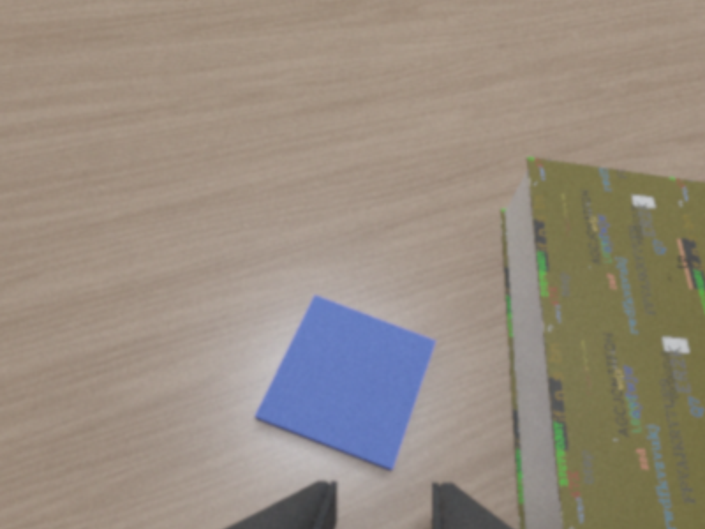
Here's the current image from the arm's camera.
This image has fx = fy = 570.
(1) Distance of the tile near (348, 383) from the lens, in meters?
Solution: 0.195 meters
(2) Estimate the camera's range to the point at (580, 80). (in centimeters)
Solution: 29.2 centimeters
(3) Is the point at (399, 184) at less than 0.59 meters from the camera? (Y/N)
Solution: Y
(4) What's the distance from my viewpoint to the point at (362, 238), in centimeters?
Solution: 23.0 centimeters
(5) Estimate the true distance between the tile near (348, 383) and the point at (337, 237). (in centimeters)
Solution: 6.2 centimeters
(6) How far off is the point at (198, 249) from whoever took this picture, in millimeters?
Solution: 222 millimeters
